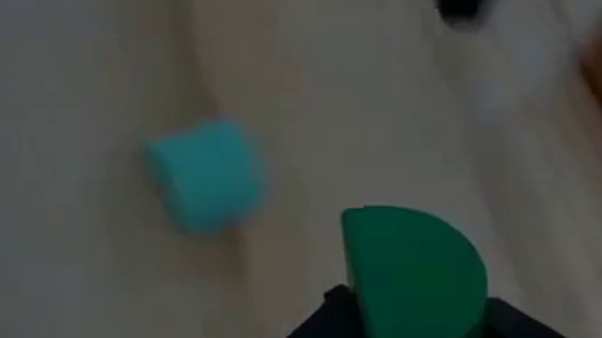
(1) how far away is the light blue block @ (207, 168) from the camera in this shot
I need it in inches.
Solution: 7.6 in.
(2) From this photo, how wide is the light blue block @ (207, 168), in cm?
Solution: 3.4 cm.
